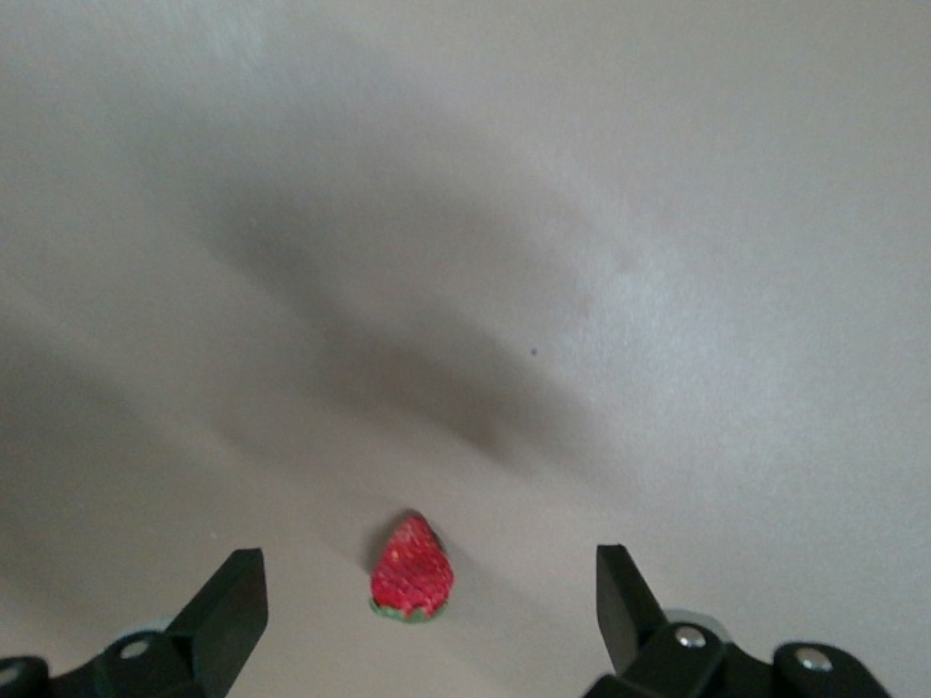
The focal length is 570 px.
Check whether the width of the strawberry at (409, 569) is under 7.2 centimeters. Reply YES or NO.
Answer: YES
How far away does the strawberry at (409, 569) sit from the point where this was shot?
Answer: 20.5 centimeters or so.
